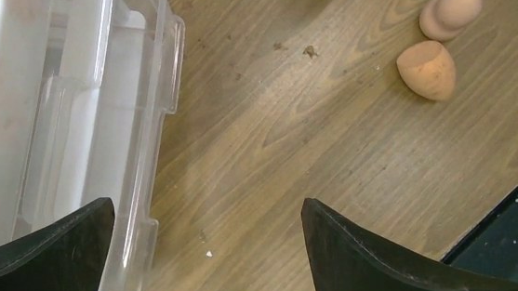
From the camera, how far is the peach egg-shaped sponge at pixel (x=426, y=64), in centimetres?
Somewhere near 29.8 cm.

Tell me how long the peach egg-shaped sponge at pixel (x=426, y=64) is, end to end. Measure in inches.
Approximately 2.1 in.

